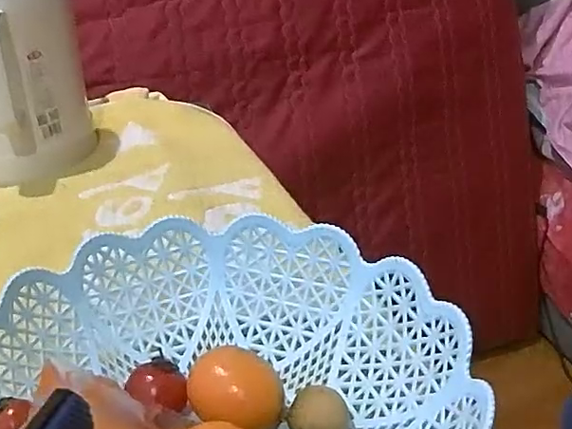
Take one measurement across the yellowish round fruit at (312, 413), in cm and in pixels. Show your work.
Real size ≈ 2.5 cm
Endpoints: (288, 413), (350, 413)
Size in pixels = 350 − 288 = 62 px
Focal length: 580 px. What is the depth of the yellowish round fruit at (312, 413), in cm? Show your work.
Distance = focal length × real size ÷ size in pixels = 580 × 2.5 ÷ 62 = 23.4 cm
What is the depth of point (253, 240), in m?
0.292
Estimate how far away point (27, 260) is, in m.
0.366
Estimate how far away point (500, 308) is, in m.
1.289
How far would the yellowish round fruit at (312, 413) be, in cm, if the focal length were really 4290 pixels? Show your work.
Distance = focal length × real size ÷ size in pixels = 4290 × 2.5 ÷ 62 = 173.0 cm
